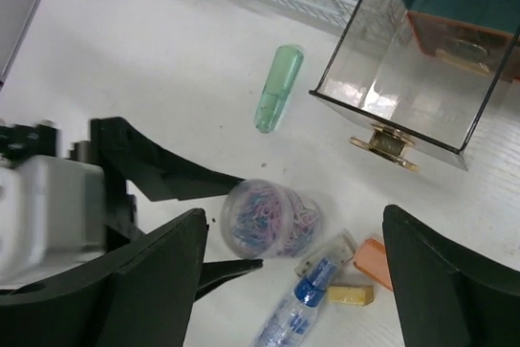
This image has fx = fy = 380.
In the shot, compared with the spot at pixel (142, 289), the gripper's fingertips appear higher.
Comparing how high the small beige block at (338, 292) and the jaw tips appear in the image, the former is lower.
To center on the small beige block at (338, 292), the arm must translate right.
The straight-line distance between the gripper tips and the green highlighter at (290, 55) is 9.6 inches.
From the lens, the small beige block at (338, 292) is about 11.6 inches away.
